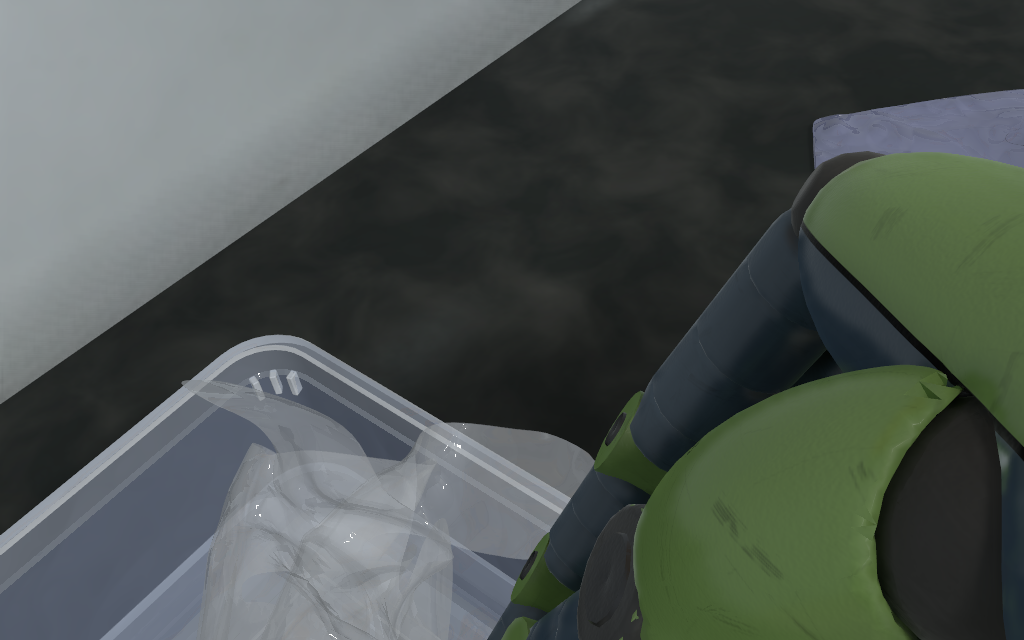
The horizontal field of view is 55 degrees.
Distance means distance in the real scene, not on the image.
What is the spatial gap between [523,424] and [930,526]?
323 millimetres

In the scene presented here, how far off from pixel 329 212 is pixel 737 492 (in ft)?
1.41

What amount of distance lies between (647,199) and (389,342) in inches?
5.87

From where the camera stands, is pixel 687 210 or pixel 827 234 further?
pixel 687 210

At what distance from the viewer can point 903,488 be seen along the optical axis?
7.8 cm

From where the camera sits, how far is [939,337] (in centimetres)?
8.4

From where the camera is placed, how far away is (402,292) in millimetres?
454

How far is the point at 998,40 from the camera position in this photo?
0.55 meters

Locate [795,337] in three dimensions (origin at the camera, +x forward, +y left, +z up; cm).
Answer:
(13.5, -3.9, -0.2)

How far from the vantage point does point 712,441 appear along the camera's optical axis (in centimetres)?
10.0

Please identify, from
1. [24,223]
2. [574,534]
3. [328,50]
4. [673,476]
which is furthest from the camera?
[328,50]

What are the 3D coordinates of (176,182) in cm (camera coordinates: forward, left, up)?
(47.5, 16.3, 6.7)

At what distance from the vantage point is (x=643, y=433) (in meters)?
0.16

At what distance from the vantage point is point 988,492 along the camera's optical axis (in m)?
0.07

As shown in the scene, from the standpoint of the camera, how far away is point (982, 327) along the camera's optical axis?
0.08m

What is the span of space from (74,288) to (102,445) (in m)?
0.09

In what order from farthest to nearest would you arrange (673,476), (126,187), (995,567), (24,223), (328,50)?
(328,50), (126,187), (24,223), (673,476), (995,567)

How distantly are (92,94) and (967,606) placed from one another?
426mm

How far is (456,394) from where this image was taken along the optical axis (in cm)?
40.9

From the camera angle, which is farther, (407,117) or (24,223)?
(407,117)

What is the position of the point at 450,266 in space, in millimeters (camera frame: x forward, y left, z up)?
(463, 29, 25)

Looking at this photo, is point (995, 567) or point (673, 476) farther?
point (673, 476)

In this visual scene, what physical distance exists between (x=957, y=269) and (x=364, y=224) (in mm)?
421
